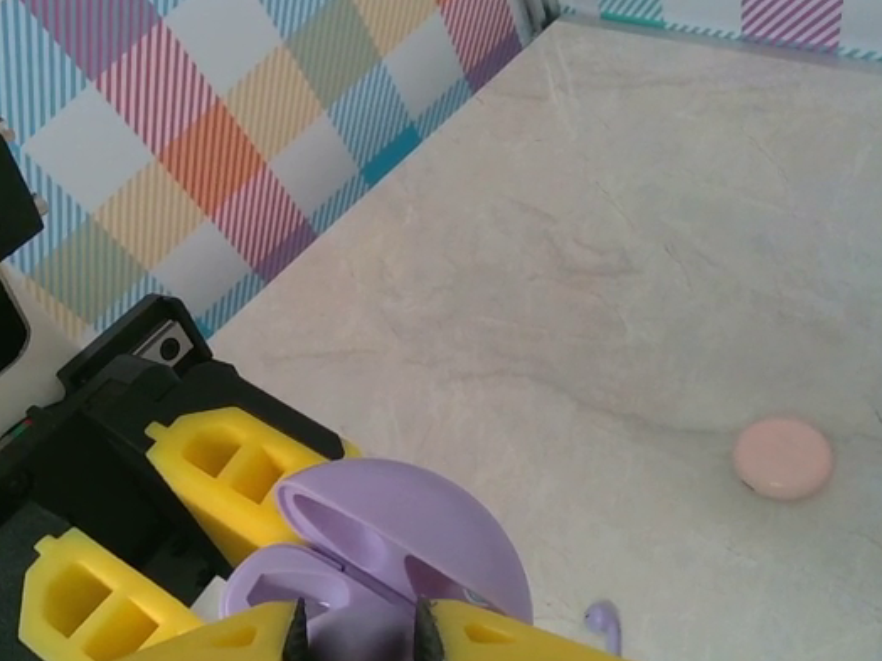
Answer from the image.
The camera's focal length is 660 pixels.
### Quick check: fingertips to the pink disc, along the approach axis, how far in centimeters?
25.5 cm

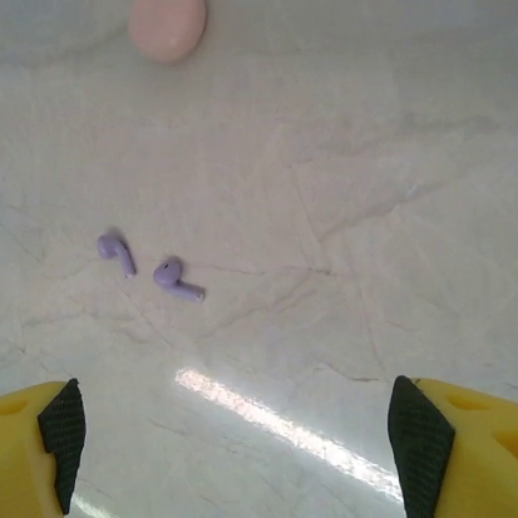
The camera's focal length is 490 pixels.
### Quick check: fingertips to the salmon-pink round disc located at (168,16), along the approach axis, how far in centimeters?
23.3 cm

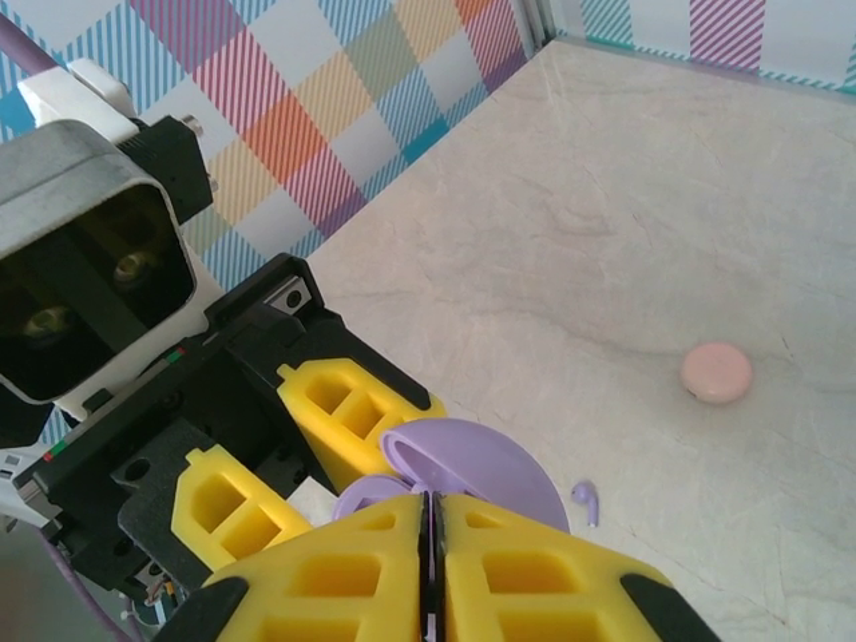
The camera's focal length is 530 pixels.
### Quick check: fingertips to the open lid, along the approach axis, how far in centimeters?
1.3 cm

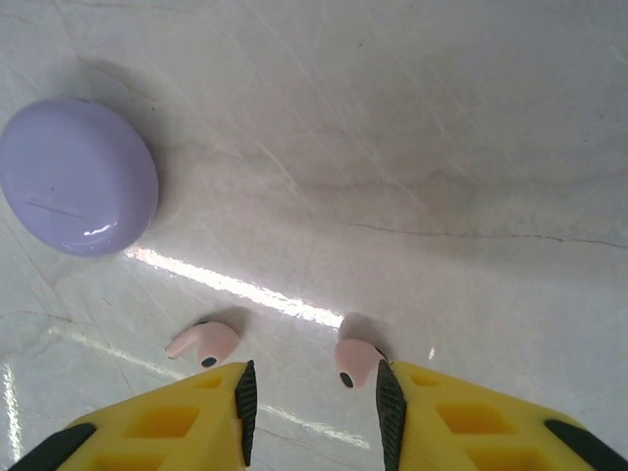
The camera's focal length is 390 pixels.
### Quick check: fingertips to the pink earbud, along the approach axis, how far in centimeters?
2.6 cm

